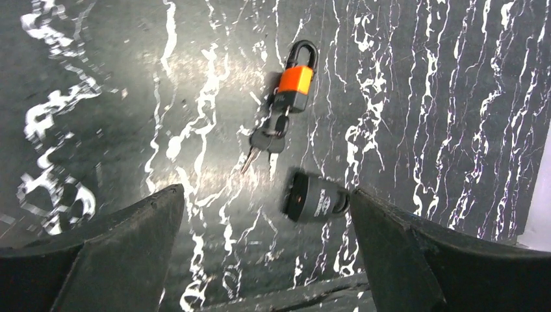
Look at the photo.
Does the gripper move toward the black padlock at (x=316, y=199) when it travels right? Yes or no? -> yes
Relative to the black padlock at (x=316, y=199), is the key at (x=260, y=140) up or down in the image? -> up
